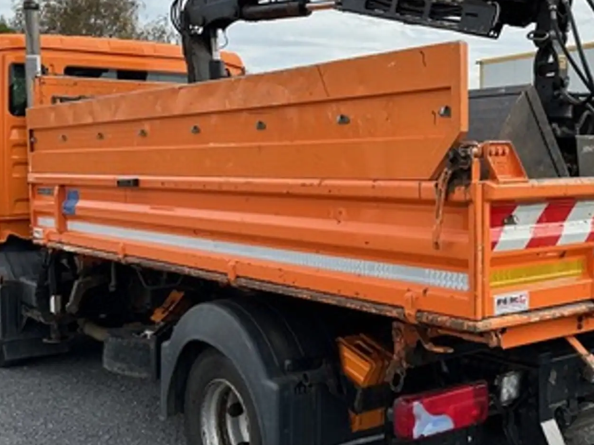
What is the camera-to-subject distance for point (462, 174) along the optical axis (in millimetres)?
2758

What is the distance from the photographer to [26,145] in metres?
6.56

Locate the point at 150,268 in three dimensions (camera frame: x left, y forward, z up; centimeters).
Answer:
(78, 487, -25)

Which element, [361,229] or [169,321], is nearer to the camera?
[361,229]

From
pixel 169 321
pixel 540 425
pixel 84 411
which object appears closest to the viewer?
pixel 540 425

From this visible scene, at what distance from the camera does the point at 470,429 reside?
369 cm

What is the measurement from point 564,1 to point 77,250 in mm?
3075

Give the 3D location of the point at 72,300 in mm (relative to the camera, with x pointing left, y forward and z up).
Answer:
(1467, 6046, -513)

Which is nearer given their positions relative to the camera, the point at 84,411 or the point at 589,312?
the point at 589,312

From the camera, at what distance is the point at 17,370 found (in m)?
7.03

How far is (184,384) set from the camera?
443 cm

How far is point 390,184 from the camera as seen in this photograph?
3024 millimetres

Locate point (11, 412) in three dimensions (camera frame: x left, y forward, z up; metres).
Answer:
(1.81, 5.90, -1.21)

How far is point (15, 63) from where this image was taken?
665 centimetres

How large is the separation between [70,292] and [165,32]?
27600 mm

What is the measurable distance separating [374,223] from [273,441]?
1028 millimetres

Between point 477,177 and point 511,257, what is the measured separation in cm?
31

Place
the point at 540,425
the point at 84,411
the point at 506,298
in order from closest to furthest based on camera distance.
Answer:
the point at 506,298 < the point at 540,425 < the point at 84,411

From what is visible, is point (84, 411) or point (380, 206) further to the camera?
point (84, 411)

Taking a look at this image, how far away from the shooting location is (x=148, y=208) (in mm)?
4615

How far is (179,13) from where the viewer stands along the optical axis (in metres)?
6.27

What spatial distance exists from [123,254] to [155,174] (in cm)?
58

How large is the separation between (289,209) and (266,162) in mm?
245
